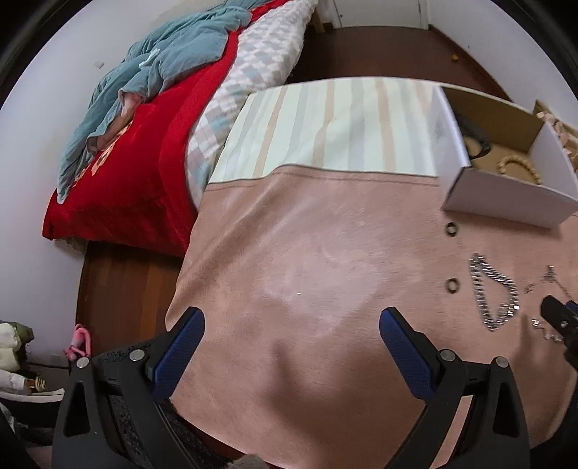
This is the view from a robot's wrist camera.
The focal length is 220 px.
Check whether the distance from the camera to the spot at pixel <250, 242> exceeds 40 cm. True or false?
False
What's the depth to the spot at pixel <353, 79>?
Roughly 10.9 in.
